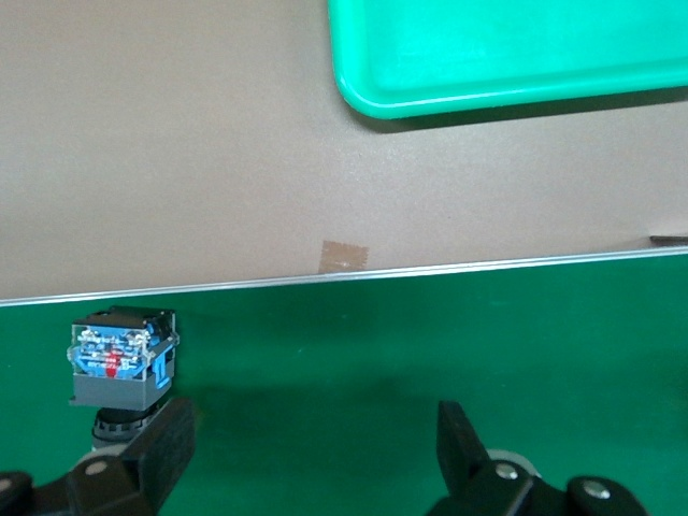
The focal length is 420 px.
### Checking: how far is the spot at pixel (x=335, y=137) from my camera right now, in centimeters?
~26.0 centimeters

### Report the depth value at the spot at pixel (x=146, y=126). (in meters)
~0.268 meters

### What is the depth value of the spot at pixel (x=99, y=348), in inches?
~7.0 inches

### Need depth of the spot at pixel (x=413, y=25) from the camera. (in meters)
~0.250 meters

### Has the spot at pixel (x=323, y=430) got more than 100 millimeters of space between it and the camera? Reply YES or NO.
YES

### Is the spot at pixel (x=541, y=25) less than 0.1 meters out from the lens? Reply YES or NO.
NO

